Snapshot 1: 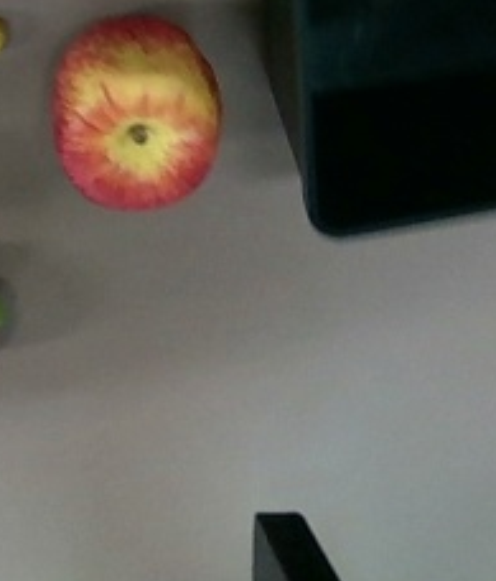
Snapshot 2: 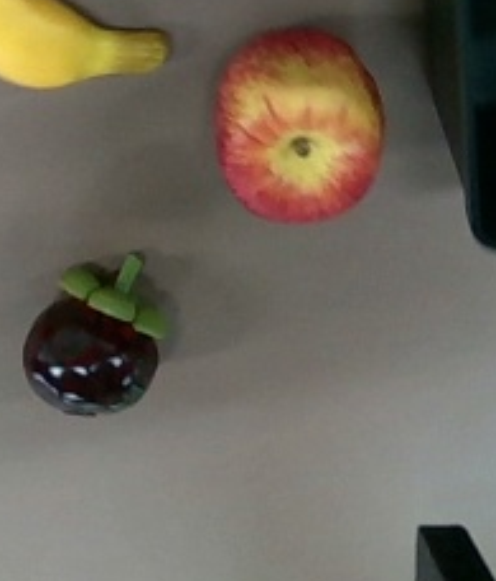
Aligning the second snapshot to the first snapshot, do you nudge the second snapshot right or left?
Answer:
left
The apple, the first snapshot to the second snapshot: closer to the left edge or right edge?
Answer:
right edge
